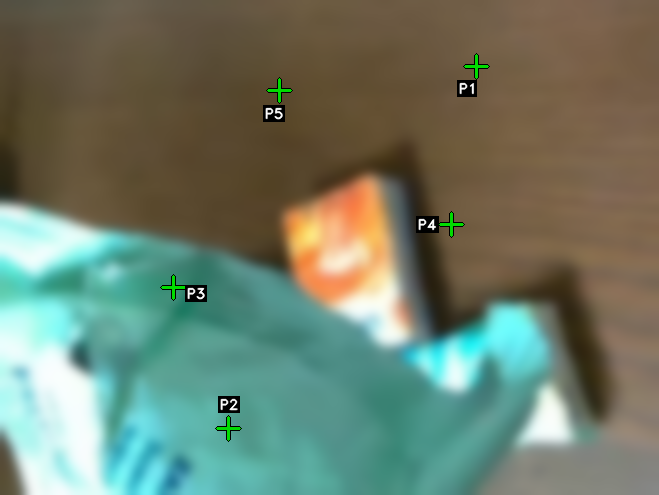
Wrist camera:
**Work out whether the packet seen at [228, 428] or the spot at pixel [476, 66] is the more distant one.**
The spot at pixel [476, 66].

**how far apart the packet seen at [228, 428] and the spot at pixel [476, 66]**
31 centimetres.

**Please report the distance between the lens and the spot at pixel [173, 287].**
8 centimetres.

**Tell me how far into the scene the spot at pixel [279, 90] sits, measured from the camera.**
41 centimetres.

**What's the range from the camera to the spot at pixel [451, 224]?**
35 centimetres.

